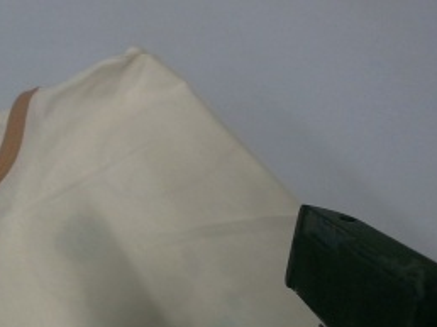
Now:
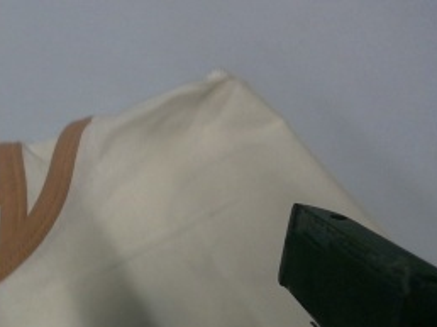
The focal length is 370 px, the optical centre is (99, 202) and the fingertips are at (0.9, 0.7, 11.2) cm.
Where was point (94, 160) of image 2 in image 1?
[40, 120]
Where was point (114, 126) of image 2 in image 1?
[55, 93]
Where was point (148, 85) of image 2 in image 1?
[82, 61]
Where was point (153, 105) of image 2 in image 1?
[86, 76]
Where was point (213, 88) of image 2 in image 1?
[131, 60]
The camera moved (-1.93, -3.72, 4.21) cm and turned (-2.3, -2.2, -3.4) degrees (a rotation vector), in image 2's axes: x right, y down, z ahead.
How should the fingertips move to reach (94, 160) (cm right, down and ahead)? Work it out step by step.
Match in image 1: (40, 120)
Lens distortion: small
With the camera's turn undone = (40, 120) rotated by (2.3, 2.2, 3.4) degrees = (59, 102)
Disparity in y = 102 - 160 = -58 px
Pixels from centre = 102 - 202 = -100 px
Depth = (focal length * move down - pixels from centre * move ahead) / disparity = (370 * (-3.72) - (-100) * 4.21) / (-58) = (-1376.4 - (-421)) / (-58) = -955.4 / (-58) = 16.5 cm
Right of the camera = (x - centre x) * depth / focal length = (94 - 99) * 16.5 / 370 = -0.2 cm
Down from the camera = (y - centre y) * depth / focal length = (160 - 202) * 16.5 / 370 = -1.9 cm
From the fingertips = (right, down, depth) - fingertips = (-0.2, -1.9, 16.5) - (0.9, 0.7, 11.2) = (-1.1, -2.6, 5.3) cm
Is that point where the fingertips would close? no
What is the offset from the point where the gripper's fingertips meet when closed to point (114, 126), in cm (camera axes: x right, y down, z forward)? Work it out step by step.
Match in image 1: (55, 93)
Lens distortion: small
With the camera's turn undone = (55, 93) rotated by (2.3, 2.2, 3.4) degrees = (76, 75)
Disparity in y = 75 - 126 = -51 px
Pixels from centre = 75 - 202 = -127 px
Depth = (focal length * move down - pixels from centre * move ahead) / disparity = (370 * (-3.72) - (-127) * 4.21) / (-51) = (-1376.4 - (-534.67)) / (-51) = -841.73 / (-51) = 16.5 cm
Right of the camera = (x - centre x) * depth / focal length = (114 - 99) * 16.5 / 370 = 0.7 cm
Down from the camera = (y - centre y) * depth / focal length = (126 - 202) * 16.5 / 370 = -3.4 cm
From the fingertips = (right, down, depth) - fingertips = (0.7, -3.4, 16.5) - (0.9, 0.7, 11.2) = (-0.2, -4.1, 5.3) cm
Is that point where the fingertips would close? no
